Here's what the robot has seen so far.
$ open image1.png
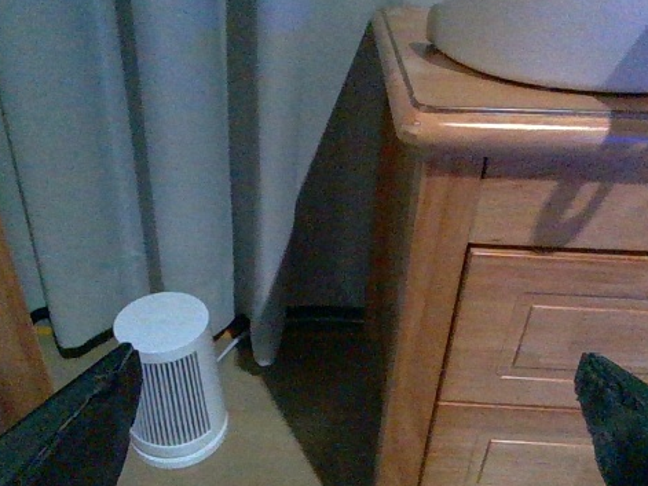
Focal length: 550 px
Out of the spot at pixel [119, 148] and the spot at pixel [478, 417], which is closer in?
the spot at pixel [478, 417]
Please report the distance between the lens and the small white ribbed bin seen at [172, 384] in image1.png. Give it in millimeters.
652 mm
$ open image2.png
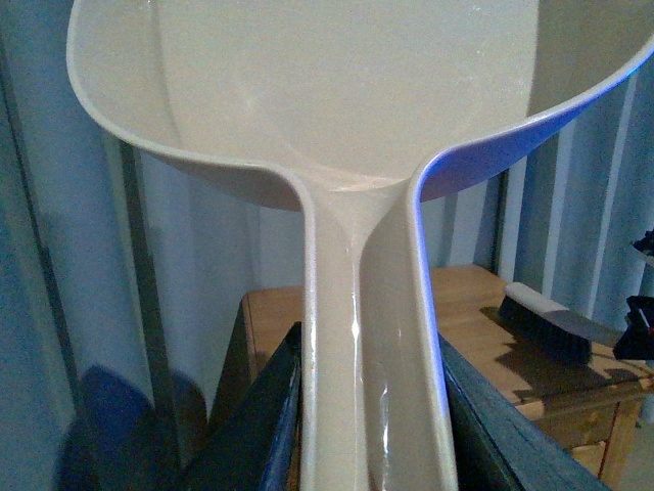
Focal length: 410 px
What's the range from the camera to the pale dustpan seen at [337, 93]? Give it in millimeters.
186 mm
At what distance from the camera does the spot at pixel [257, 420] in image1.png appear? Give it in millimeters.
790 mm
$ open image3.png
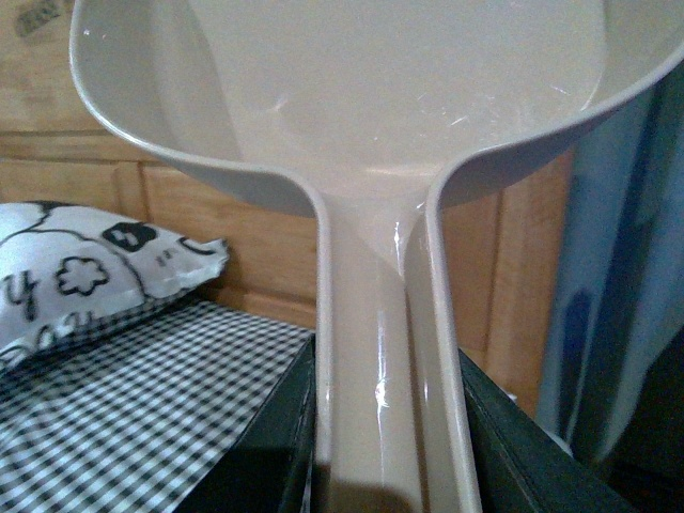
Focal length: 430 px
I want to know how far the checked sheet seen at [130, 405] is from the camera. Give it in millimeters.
484 mm
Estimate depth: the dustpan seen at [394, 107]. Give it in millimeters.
184 mm
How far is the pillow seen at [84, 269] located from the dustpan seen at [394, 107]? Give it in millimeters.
534 mm
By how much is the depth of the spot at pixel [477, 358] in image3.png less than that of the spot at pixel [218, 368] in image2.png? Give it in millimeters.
192 mm
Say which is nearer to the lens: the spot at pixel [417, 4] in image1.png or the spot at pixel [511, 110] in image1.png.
the spot at pixel [511, 110] in image1.png
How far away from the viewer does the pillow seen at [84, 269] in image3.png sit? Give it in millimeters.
565 mm
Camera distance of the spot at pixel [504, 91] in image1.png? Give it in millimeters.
345 mm
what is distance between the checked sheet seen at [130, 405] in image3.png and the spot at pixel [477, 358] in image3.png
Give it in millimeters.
441 mm
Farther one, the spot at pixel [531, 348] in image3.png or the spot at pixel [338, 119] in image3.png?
the spot at pixel [531, 348] in image3.png
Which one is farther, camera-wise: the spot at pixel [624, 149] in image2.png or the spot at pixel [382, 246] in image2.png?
the spot at pixel [624, 149] in image2.png
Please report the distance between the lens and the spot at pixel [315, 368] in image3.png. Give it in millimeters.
86 mm
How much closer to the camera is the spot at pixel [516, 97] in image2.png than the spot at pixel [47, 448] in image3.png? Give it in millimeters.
257 mm
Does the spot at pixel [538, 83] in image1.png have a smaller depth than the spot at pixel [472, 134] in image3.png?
no
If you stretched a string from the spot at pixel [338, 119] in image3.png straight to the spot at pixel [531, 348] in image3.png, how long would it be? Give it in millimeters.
496 mm
